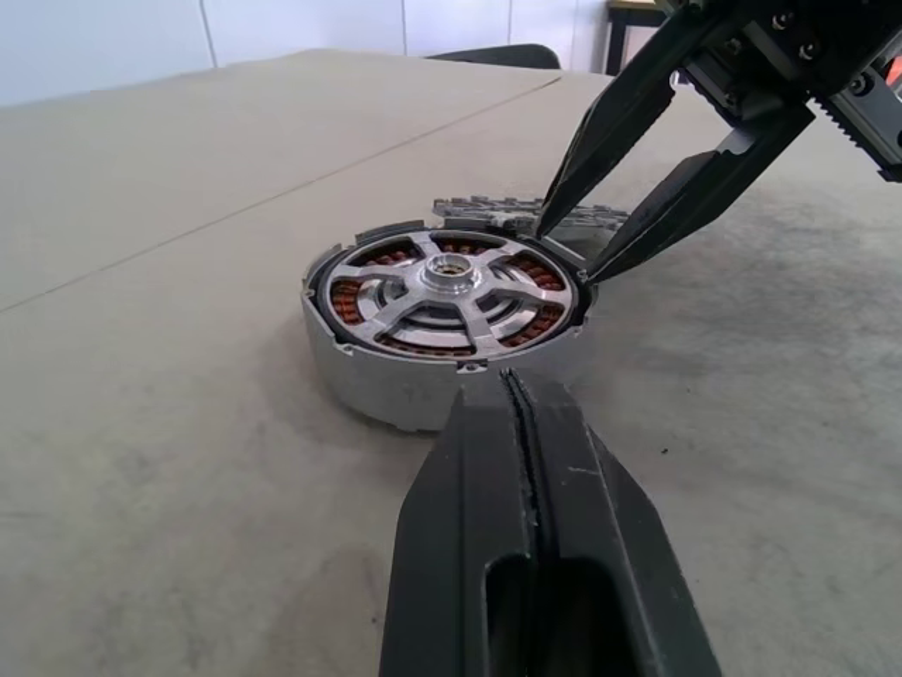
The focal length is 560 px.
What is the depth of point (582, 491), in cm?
6.4
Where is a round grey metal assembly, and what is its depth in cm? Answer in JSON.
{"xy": [415, 310], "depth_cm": 16.6}
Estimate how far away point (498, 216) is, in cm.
21.4
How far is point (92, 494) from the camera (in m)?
0.139
